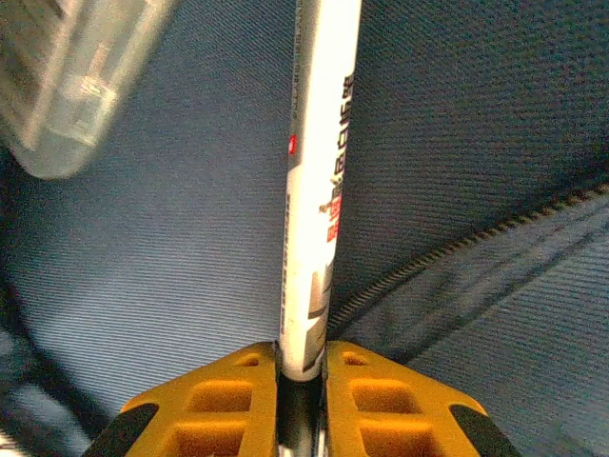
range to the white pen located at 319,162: 6.2 cm
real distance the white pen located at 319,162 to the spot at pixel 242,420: 4.4 cm
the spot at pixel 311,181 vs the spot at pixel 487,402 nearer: the spot at pixel 311,181
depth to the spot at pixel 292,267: 6.9 cm
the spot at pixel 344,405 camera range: 6.4 cm
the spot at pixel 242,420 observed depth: 6.0 cm
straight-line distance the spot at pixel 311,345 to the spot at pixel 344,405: 1.3 cm
